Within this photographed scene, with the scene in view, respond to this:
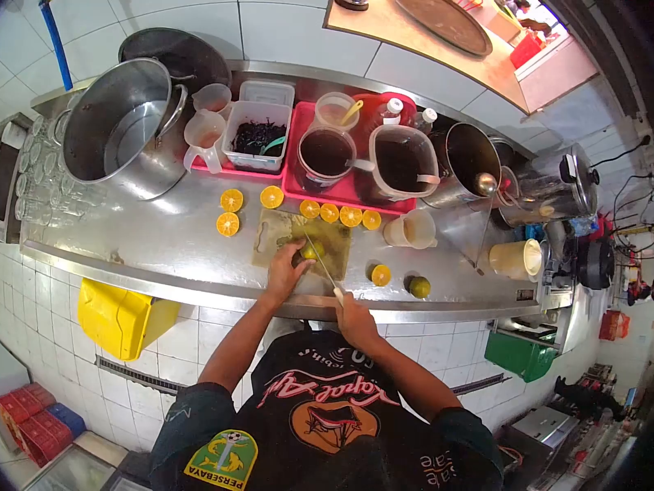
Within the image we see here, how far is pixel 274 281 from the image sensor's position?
1.809ft

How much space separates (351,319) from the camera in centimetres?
52.7

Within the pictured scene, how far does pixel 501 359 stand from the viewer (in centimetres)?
148.3

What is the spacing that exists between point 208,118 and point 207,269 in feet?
1.247

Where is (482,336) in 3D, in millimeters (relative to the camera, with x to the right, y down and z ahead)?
(1298, 755, 1690)

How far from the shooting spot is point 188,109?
451 millimetres

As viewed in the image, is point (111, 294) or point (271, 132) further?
point (111, 294)

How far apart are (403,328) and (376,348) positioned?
119.0 cm

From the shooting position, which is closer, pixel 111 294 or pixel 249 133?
pixel 249 133

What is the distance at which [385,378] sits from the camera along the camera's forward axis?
44.8 cm

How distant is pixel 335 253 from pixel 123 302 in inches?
33.97

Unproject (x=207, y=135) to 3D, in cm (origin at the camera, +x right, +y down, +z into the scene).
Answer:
(-30.4, -28.3, 54.8)

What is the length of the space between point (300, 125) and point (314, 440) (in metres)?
0.669

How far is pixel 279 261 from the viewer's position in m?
0.550

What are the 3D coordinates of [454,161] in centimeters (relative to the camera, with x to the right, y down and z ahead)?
(33.8, -21.5, 57.0)

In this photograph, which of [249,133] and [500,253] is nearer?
[249,133]

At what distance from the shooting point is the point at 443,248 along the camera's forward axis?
0.771 metres

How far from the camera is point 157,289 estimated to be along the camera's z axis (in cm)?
57.1

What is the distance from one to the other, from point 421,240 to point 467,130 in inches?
13.19

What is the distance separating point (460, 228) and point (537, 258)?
30.1 centimetres

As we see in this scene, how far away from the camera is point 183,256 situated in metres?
0.584
